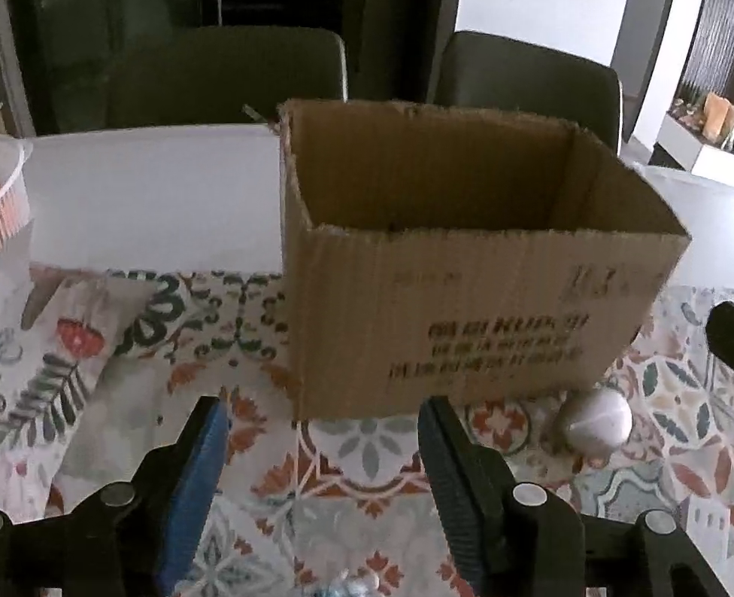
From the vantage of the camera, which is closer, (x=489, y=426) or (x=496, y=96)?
(x=489, y=426)

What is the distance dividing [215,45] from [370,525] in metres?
0.63

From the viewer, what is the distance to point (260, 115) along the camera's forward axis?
61.3 centimetres

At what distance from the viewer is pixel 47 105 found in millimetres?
1306

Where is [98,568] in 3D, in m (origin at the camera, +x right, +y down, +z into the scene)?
(-0.040, 0.042, 0.054)

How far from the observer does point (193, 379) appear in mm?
302

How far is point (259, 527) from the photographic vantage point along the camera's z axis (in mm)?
238

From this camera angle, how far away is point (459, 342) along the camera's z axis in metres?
0.25

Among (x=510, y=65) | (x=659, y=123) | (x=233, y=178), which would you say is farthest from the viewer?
(x=659, y=123)

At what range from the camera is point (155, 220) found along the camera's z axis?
419 mm

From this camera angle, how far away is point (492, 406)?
31.6 cm

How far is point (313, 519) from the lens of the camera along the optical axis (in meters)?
0.25

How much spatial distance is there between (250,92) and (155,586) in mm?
653

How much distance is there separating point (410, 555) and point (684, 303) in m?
0.40

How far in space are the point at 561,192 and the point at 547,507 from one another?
1.107ft

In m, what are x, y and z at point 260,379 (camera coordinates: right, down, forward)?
(-0.073, 0.056, 0.310)

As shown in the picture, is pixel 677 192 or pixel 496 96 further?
pixel 496 96

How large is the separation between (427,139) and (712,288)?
41.9 centimetres

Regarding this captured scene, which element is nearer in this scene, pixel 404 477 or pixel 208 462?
pixel 208 462

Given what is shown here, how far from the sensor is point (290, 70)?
595 mm

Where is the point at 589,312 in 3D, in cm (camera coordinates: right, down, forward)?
(13.1, 0.9, 25.0)

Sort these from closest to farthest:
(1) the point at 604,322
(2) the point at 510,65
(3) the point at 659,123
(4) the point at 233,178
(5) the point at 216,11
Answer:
(1) the point at 604,322, (4) the point at 233,178, (2) the point at 510,65, (5) the point at 216,11, (3) the point at 659,123

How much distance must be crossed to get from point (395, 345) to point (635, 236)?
0.463ft
